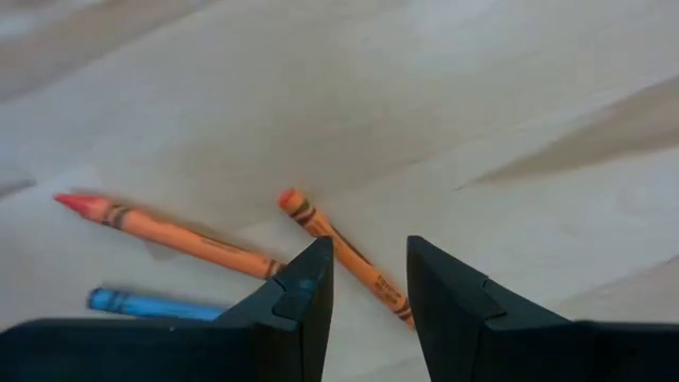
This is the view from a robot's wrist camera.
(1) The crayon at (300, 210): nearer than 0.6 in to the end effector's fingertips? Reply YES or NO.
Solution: NO
